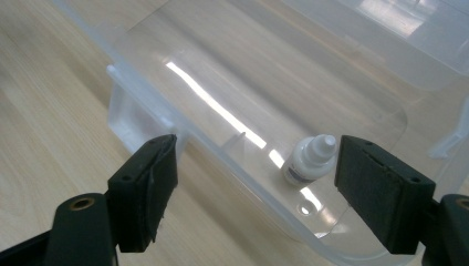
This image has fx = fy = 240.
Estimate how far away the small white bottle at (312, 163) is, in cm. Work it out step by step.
True size ~ 2.9 cm
Endpoints: (300, 141), (320, 176)
Apparent size = sqrt((320 - 300)**2 + (176 - 141)**2) = 40 px
Distance = focal length * true size / apparent size = 240 * 2.9 / 40 = 17.4 cm
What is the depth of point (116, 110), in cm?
18.3
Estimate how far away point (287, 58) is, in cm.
26.9
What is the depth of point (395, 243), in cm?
7.1
